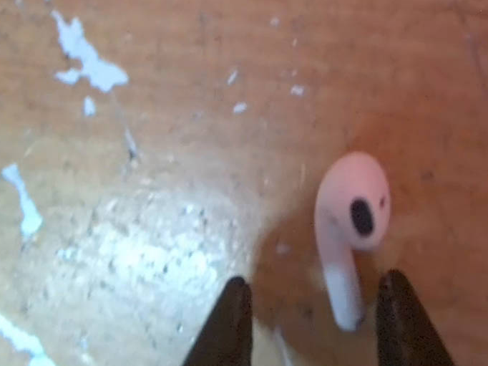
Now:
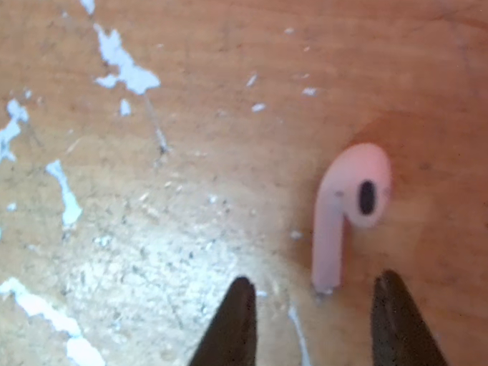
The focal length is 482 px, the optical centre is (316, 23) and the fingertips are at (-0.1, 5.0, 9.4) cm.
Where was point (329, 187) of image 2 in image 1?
[321, 197]
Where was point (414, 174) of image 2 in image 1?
[415, 184]
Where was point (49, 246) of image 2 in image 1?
[7, 257]
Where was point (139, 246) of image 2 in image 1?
[108, 259]
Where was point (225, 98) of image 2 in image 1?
[201, 97]
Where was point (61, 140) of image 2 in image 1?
[18, 141]
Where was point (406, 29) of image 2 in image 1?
[408, 21]
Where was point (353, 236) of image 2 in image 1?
[346, 252]
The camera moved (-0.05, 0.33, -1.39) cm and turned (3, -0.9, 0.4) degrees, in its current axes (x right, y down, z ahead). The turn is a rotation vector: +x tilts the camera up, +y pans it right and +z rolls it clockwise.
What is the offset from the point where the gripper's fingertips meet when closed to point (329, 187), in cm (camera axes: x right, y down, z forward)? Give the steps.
Same point in image 1: (321, 197)
Lens distortion: small
With the camera's turn undone = (321, 197) rotated by (-3, 0.9, -0.4) degrees = (330, 226)
Disparity in y = 226 - 187 = 39 px
Pixels from centre = 226 - 23 = 203 px
Depth = (focal length * move down - pixels from centre * move ahead) / disparity = (482 * 0.33 - 203 * (-1.39)) / 39 = (159.06 - (-282.17)) / 39 = 441.23 / 39 = 11.3 cm
Right of the camera ≈ 0.3 cm
Down from the camera ≈ 3.6 cm
From the fingertips = (right, down, depth) - fingertips = (0.3, 3.6, 11.3) - (-0.1, 5.0, 9.4) = (0.4, -1.4, 1.9) cm
Between the fingers? no
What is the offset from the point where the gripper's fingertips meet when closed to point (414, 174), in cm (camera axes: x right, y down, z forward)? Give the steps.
Same point in image 1: (415, 184)
Lens distortion: small
With the camera's turn undone = (415, 184) rotated by (-3, 0.9, -0.4) degrees = (426, 212)
Disparity in y = 212 - 174 = 38 px
Pixels from centre = 212 - 23 = 189 px
Depth = (focal length * move down - pixels from centre * move ahead) / disparity = (482 * 0.33 - 189 * (-1.39)) / 38 = (159.06 - (-262.71)) / 38 = 421.77 / 38 = 11.1 cm
Right of the camera ≈ 2.3 cm
Down from the camera ≈ 3.3 cm
From the fingertips = (right, down, depth) - fingertips = (2.3, 3.3, 11.1) - (-0.1, 5.0, 9.4) = (2.4, -1.7, 1.7) cm
Between the fingers? no
